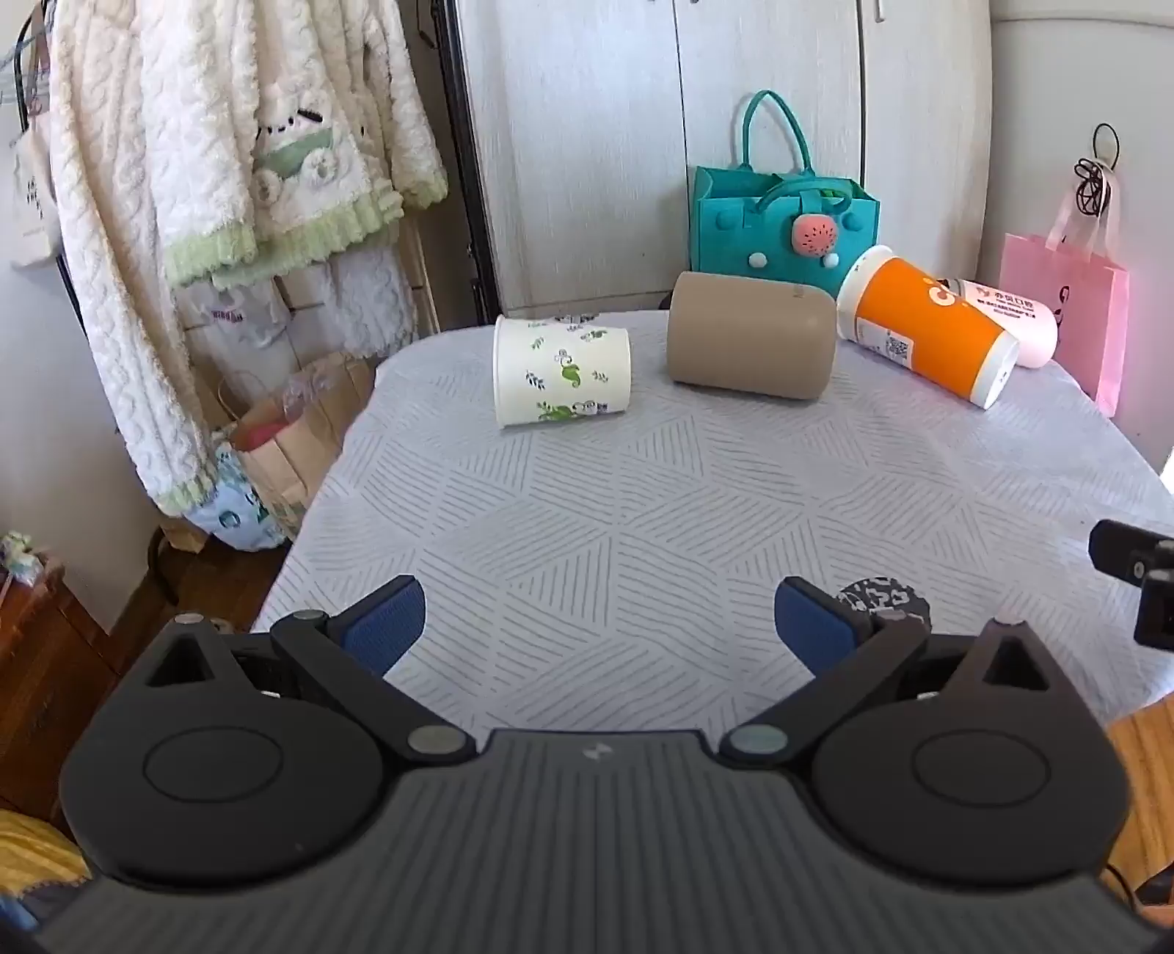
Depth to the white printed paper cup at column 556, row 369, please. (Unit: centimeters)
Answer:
31.7 centimeters
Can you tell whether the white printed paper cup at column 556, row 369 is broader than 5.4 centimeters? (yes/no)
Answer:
yes
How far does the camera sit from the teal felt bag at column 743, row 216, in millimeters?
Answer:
720 millimeters
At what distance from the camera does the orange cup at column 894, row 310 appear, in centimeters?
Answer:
34.8 centimeters
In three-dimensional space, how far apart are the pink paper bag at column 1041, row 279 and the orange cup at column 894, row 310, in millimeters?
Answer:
714 millimeters
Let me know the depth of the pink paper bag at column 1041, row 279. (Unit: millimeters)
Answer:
704 millimeters
